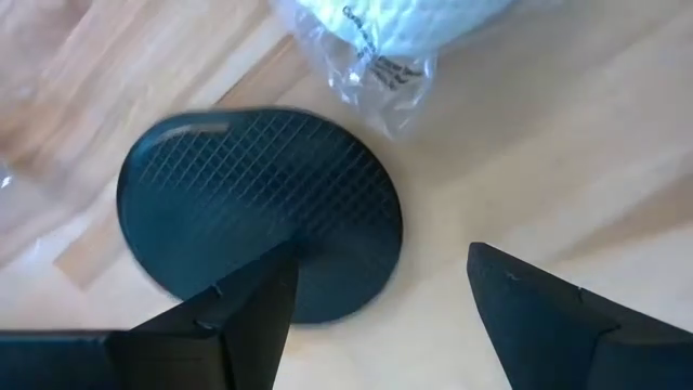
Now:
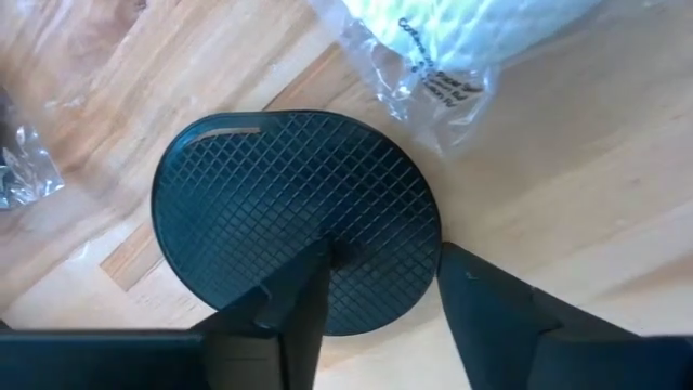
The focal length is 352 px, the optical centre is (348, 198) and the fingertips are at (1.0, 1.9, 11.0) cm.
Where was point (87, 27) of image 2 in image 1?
[35, 14]
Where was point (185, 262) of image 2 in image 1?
[151, 257]
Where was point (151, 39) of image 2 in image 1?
[105, 27]
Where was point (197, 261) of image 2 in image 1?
[164, 257]
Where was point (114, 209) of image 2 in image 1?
[68, 204]
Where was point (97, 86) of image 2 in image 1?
[49, 74]
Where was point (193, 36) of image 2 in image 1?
[149, 24]
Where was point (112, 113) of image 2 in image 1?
[64, 103]
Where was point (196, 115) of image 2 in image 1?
[154, 104]
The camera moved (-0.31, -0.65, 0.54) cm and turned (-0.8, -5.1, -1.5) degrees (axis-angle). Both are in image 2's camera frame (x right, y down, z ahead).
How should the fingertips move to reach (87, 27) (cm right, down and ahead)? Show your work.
In image 1: (35, 14)
Lens distortion: small
With the camera's turn undone = (35, 14) rotated by (0.8, 5.1, 1.5) degrees = (90, 14)
Shift in y = 14 - 27 = -13 px
Pixels from centre = 14 - 198 = -184 px
Depth = (focal length * move down - pixels from centre * move ahead) / shift = (352 * (-0.65) - (-184) * 0.54) / (-13) = (-228.8 - (-99.36)) / (-13) = -129.44 / (-13) = 10.0 cm
Right of the camera = (x - centre x) * depth / focal length = (87 - 348) * 10.0 / 352 = -7.4 cm
Down from the camera = (y - centre y) * depth / focal length = (27 - 198) * 10.0 / 352 = -4.9 cm
From the fingertips = (right, down, depth) - fingertips = (-7.4, -4.9, 10.0) - (1.0, 1.9, 11.0) = (-8.4, -6.8, -1.0) cm
Is that point where the fingertips would close? no
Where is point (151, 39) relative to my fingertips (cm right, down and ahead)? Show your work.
In image 1: (105, 27)
Lens distortion: small, but the parallax is too slight for a reliable depth
Estimated depth ≈ 9.4 cm
Right of the camera = (x - centre x) * depth / focal length = (151 - 348) * 9.4 / 352 = -5.3 cm
Down from the camera = (y - centre y) * depth / focal length = (39 - 198) * 9.4 / 352 = -4.2 cm
From the fingertips = (right, down, depth) - fingertips = (-5.3, -4.2, 9.4) - (1.0, 1.9, 11.0) = (-6.3, -6.1, -1.6) cm
Is that point where the fingertips would close? no
